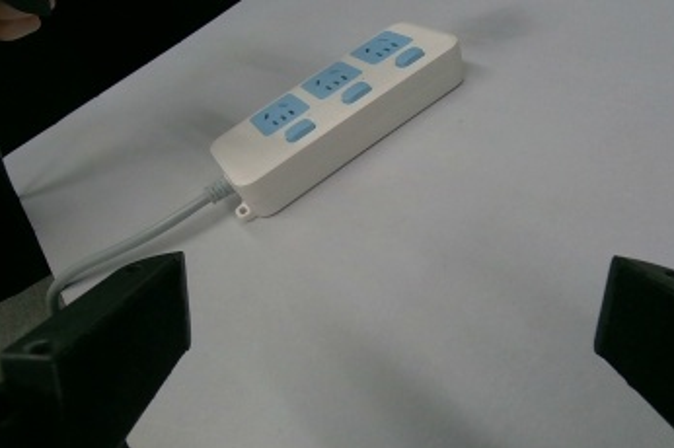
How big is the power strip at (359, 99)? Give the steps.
Physical span ≈ 16.1 cm
Endpoints: (232, 184), (453, 37)
Apparent span = √((453 − 232)² + (184 − 37)²) = 265 px
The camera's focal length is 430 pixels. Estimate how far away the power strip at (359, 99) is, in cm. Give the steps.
Distance = focal length × physical span / apparent span = 430 × 16.1 / 265 = 26.1 cm
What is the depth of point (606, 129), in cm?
20.8
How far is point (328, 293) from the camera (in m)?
0.207
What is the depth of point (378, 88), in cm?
25.3
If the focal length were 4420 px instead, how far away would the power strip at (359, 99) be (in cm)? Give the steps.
Distance = focal length × physical span / apparent span = 4420 × 16.1 / 265 = 268.5 cm
